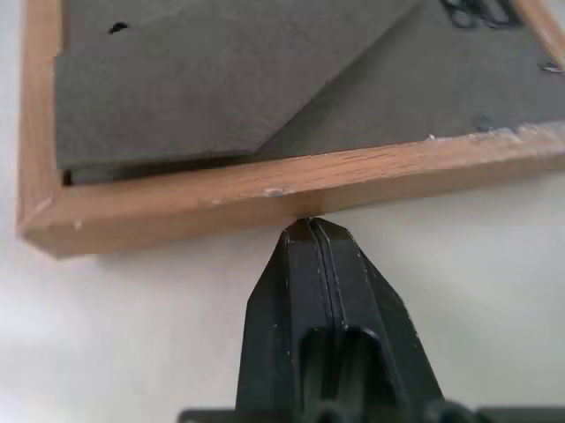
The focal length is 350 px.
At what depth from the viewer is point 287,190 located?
0.083 m

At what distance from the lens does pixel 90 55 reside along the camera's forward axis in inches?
3.08

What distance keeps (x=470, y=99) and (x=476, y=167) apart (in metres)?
0.026

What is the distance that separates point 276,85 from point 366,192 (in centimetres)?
3.6

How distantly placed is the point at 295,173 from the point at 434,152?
0.134 feet

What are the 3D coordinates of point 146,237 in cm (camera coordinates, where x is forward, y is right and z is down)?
(8.6, -3.4, 0.6)

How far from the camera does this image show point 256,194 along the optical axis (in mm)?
80

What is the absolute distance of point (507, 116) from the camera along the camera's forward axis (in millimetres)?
108

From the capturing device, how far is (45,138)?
7.9 centimetres

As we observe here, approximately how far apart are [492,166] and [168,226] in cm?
9.3

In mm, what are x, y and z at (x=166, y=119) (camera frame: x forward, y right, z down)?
(76, -25, -20)

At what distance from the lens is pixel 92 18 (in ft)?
0.313

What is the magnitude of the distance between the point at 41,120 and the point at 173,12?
0.042 meters

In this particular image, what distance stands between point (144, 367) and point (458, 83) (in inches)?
4.95

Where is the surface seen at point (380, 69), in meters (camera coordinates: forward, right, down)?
(0.109, 0.031, -0.045)

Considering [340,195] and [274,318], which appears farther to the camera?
[340,195]

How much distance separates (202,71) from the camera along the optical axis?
82 mm

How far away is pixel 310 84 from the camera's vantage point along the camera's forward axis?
0.299ft

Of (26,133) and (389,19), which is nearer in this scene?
(26,133)

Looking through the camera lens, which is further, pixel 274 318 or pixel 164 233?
pixel 164 233

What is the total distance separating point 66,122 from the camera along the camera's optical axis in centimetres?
7.1
